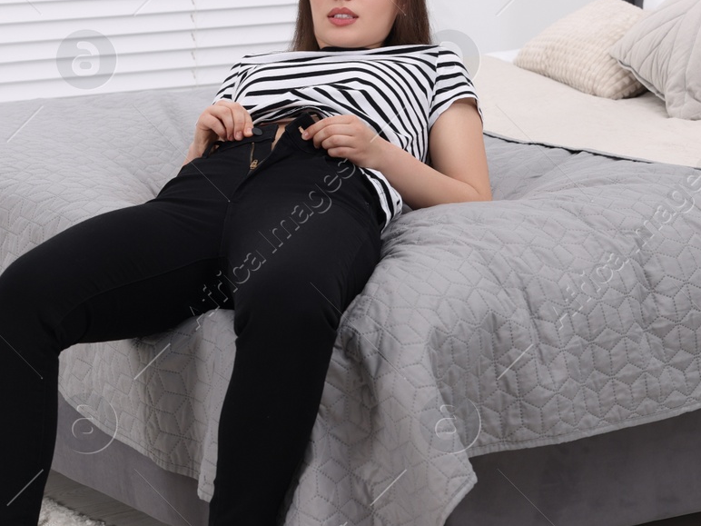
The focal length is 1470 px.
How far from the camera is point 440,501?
1.69 meters

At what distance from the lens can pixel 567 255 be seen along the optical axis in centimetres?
192

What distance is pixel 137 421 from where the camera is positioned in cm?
194

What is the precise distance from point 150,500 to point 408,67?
2.40 ft

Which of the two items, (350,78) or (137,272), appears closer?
(137,272)

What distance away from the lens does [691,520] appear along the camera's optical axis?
2.31 metres

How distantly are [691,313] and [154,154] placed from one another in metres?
1.02

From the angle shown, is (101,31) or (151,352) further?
(101,31)

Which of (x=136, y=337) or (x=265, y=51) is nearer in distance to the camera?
(x=136, y=337)

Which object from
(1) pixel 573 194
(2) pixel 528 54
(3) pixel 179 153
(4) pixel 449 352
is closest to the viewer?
(4) pixel 449 352

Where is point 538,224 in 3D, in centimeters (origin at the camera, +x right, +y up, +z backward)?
(25, 5, -198)

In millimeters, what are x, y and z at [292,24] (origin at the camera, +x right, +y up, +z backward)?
(-169, 698, -4296)

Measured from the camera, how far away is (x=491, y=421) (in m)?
1.81

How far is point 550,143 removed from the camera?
101 inches

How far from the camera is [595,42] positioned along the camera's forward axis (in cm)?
325

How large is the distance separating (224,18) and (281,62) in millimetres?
2029

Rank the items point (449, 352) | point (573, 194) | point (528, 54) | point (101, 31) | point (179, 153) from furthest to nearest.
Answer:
point (101, 31) > point (528, 54) > point (179, 153) > point (573, 194) > point (449, 352)

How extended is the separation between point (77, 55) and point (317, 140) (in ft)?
6.97

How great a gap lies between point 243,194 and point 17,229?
425 mm

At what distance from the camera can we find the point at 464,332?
1.77m

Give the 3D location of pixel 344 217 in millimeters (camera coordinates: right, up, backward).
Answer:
(-8, 58, -1876)

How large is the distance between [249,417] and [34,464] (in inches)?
10.5

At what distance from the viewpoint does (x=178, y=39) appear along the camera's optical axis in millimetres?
4119
